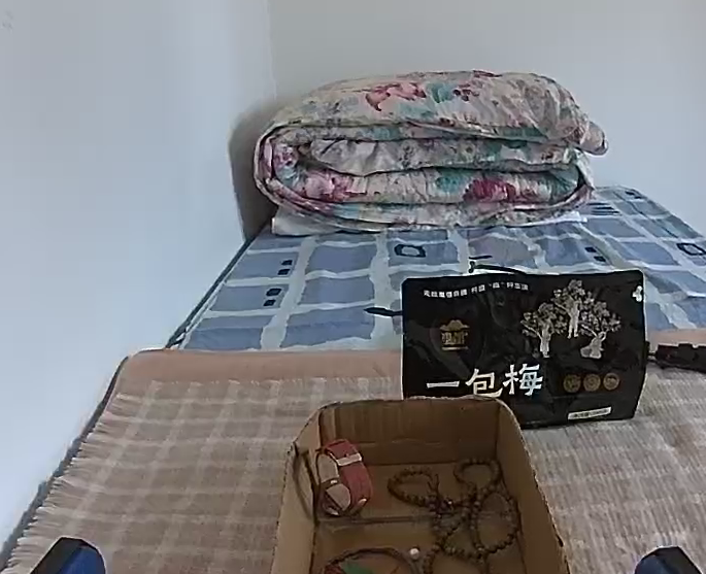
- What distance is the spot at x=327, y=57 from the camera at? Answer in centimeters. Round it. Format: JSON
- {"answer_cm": 171}
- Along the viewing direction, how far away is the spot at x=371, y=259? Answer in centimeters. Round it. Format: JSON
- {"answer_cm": 118}
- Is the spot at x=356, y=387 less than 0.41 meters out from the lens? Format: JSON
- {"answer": false}
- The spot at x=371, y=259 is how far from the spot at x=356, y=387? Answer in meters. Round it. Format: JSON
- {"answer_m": 0.52}
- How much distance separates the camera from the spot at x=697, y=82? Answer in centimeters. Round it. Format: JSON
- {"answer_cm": 164}
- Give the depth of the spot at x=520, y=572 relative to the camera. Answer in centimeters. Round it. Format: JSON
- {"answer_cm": 40}
